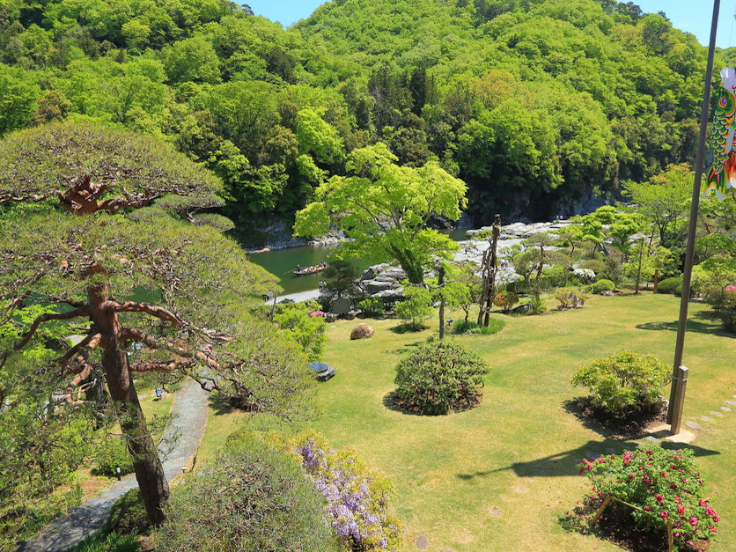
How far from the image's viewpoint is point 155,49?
68553mm

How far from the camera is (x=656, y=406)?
10.5m

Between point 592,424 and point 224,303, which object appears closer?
point 224,303

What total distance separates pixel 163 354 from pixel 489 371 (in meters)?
8.28

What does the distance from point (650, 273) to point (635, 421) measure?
626 inches

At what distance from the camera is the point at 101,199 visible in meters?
7.01

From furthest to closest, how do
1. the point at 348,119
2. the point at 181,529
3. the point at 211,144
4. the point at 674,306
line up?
the point at 348,119
the point at 211,144
the point at 674,306
the point at 181,529

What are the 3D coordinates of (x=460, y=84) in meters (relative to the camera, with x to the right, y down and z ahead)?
(12.12, -24.93, 66.54)

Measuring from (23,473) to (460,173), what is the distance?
5879cm

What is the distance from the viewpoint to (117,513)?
27.9 feet

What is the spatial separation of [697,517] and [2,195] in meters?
9.83

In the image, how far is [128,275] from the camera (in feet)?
19.3

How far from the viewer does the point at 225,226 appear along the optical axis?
413 inches

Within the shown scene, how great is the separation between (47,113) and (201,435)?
4002 cm

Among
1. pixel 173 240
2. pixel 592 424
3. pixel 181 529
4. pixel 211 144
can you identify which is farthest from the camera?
pixel 211 144

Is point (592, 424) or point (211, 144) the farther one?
point (211, 144)

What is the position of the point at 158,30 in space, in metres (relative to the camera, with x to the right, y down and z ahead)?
(-28.73, -33.79, 69.68)

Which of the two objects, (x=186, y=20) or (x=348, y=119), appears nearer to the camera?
(x=348, y=119)

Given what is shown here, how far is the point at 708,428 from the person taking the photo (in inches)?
392

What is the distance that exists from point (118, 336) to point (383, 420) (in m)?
6.30

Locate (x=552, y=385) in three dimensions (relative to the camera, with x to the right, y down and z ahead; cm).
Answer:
(448, 264, 1240)

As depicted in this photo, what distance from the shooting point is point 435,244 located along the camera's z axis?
21.3 metres

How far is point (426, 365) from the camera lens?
11852mm
